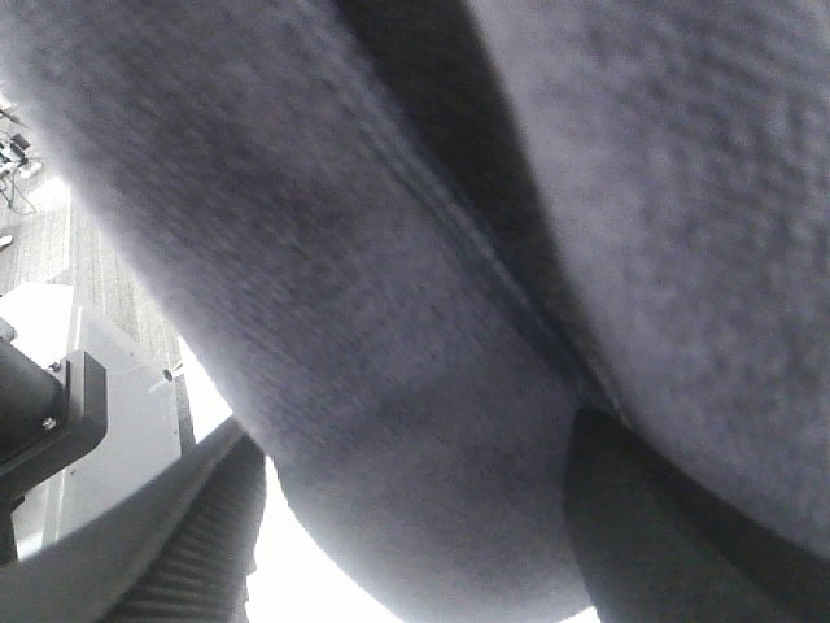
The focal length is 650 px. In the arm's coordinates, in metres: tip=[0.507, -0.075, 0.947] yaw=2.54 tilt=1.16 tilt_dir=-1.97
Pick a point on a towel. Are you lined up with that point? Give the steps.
Towel: at (389, 326)
Spot straight below the gripper: (416, 457)
Error right in the picture ~ 0.008 m (as if seen from straight overhead; perspective puts the point's pixel left of the landing spot)
Error up in the picture ~ 0.008 m
Picture right, in the arm's axes = (cos(yaw), sin(yaw)) = (cos(2.54), sin(2.54)) = (-0.824, 0.566)
Picture up, in the arm's axes = (-sin(yaw), cos(yaw)) = (-0.566, -0.824)
Move = error right * picture right + error up * picture up = 0.008 * (-0.824, 0.566) + 0.008 * (-0.566, -0.824) = (-0.011, -0.002) m
Target = tip + move = (0.507, -0.075) + (-0.011, -0.002) = (0.496, -0.077) m
Distance to move = sqrt((-0.011)**2 + (-0.002)**2) = 0.011 m
Lined up (within 0.02 m)? 0.011 < 0.02, so yes
